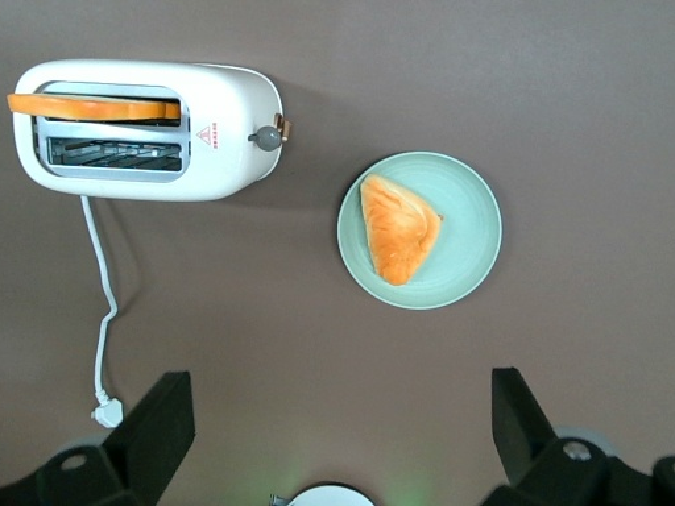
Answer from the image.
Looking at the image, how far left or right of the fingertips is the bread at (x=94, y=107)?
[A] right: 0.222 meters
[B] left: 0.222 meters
[B] left: 0.222 meters
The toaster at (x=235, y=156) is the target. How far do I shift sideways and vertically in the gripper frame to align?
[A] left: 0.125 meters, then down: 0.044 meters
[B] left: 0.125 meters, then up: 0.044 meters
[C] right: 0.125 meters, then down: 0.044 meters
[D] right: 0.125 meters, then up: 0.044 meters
[B] left: 0.125 meters, then up: 0.044 meters
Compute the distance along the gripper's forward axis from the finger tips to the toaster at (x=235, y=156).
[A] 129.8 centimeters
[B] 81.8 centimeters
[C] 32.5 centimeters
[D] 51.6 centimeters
[C] 32.5 centimeters
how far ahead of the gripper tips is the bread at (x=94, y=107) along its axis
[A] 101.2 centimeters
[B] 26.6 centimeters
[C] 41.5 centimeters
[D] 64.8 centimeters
[B] 26.6 centimeters
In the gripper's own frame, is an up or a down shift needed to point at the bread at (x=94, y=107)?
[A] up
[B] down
[A] up
